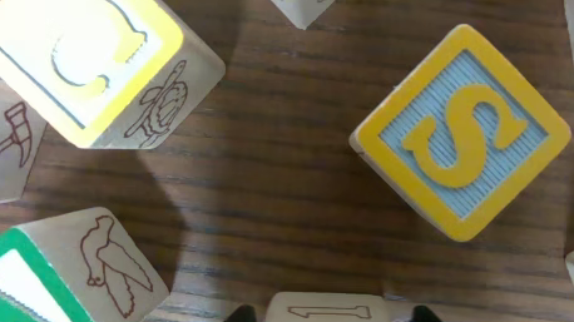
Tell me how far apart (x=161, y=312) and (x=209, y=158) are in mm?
44

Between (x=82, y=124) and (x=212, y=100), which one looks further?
(x=212, y=100)

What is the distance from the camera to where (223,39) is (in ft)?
0.352

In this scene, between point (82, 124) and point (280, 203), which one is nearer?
point (82, 124)

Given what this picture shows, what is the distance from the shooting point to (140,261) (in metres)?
0.106

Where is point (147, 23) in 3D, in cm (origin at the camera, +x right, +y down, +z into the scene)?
(-2.5, -2.5, 7.8)

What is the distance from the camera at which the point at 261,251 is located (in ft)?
0.351

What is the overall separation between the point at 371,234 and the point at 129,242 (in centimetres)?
6.2

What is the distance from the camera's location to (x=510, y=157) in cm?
7.1

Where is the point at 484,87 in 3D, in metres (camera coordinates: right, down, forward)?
(0.036, -0.013, 0.071)

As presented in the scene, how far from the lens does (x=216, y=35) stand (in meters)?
0.107

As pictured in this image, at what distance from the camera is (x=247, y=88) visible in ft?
0.350

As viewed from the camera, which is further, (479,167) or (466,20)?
(466,20)

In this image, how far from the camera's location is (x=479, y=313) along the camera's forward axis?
0.330 feet

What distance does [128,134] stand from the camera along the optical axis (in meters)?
0.089

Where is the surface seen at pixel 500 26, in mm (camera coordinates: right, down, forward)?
(54, -34, 99)

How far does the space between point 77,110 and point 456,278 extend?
9.4 centimetres

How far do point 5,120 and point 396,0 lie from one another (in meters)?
0.096

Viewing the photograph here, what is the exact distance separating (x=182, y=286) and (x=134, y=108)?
5.2 centimetres

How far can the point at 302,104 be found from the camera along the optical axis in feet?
0.345

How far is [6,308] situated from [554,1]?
0.140 metres
